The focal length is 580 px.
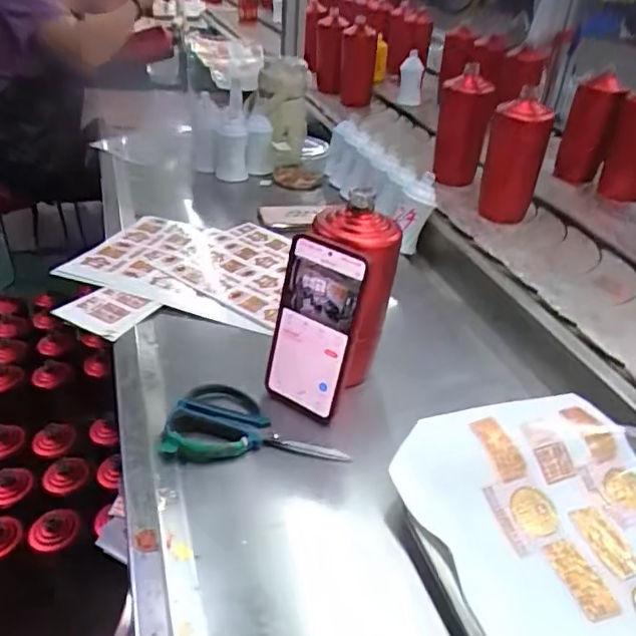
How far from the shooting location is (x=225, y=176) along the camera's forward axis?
3.650ft

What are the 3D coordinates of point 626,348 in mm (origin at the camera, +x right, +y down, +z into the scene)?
(352, 35, 659)

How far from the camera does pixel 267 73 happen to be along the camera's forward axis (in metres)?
1.188

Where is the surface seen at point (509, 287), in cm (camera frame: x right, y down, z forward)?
(25.5, -4.1, 77.0)

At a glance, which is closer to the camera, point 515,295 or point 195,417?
point 195,417

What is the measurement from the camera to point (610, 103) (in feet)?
3.411

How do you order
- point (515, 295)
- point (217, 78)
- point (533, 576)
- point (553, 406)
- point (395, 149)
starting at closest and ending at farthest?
point (533, 576), point (553, 406), point (515, 295), point (395, 149), point (217, 78)

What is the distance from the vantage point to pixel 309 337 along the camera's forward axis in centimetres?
54.1

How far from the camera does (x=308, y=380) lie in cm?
55.1

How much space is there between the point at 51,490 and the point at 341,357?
706 millimetres

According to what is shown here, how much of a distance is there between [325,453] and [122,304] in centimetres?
30.2

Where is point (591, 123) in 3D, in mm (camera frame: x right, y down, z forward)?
(504, -358, 1065)

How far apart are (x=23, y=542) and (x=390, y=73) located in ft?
5.823

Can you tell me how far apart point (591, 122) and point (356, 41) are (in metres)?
0.819

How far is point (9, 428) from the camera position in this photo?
1042mm

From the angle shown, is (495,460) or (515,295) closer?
(495,460)

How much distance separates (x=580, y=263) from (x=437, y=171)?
339mm

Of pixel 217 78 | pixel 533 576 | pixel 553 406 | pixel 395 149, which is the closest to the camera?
pixel 533 576

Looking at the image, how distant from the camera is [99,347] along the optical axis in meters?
1.269

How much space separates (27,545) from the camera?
2.982ft

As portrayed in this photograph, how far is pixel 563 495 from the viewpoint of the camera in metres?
0.487

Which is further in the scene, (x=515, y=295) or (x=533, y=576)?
(x=515, y=295)

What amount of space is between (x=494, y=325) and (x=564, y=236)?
0.254 m
